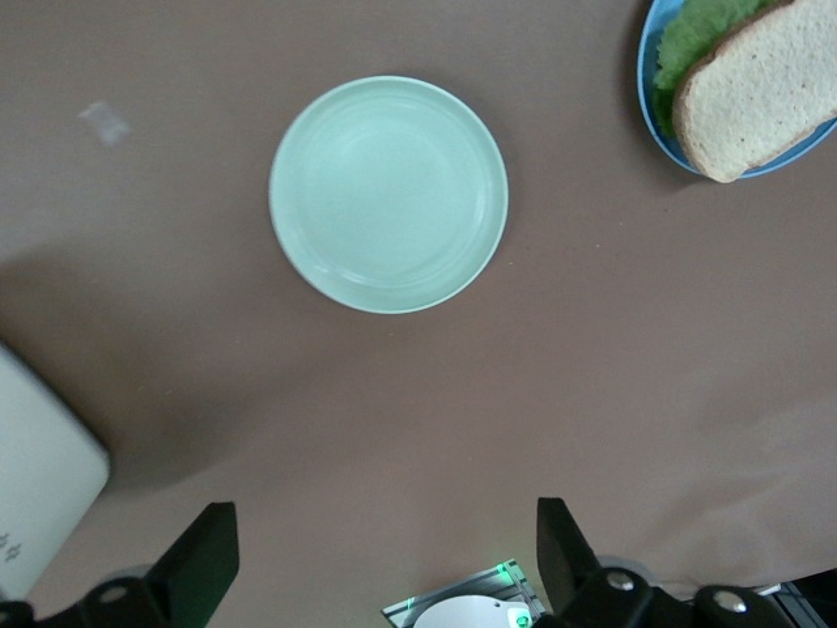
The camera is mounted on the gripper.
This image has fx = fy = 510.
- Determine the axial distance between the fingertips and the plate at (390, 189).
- 288 mm
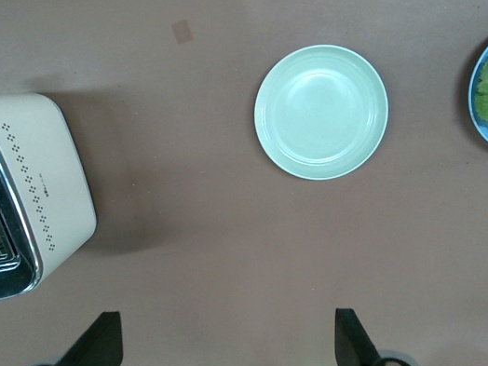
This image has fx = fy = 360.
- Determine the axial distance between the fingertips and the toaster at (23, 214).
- 258 mm
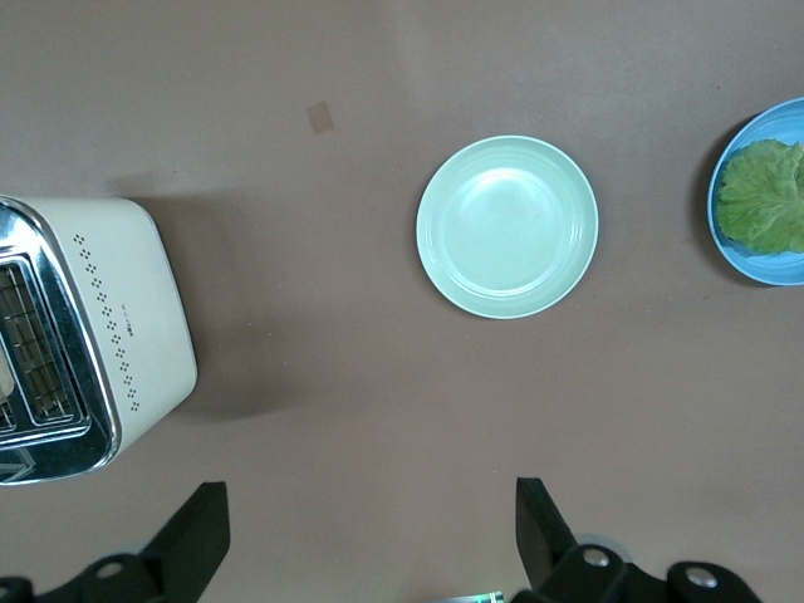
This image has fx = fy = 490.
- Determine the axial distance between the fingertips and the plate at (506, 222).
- 394 mm
